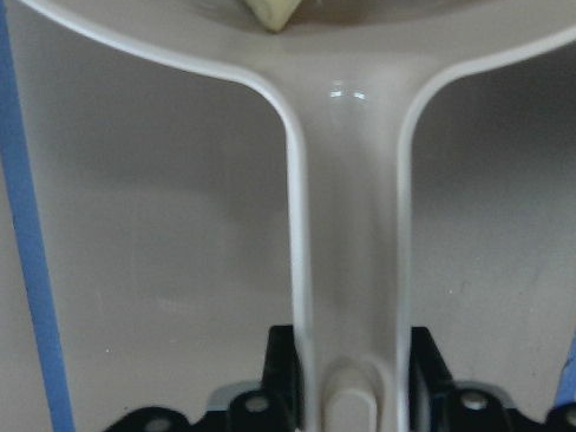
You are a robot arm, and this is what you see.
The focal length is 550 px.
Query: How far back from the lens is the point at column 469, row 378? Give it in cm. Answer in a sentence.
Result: The distance between the lens and the point at column 469, row 378 is 25.1 cm.
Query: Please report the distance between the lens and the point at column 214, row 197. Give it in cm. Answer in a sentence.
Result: Relative to the camera, the point at column 214, row 197 sits at a depth of 21.4 cm.
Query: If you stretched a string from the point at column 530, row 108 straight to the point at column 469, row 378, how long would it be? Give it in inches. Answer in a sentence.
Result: A straight line from the point at column 530, row 108 to the point at column 469, row 378 would be 4.9 in long.
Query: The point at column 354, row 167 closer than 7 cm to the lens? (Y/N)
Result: N
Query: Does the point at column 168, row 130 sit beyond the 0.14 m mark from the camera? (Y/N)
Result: Y
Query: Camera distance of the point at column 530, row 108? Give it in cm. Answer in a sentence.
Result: The depth of the point at column 530, row 108 is 20.2 cm.
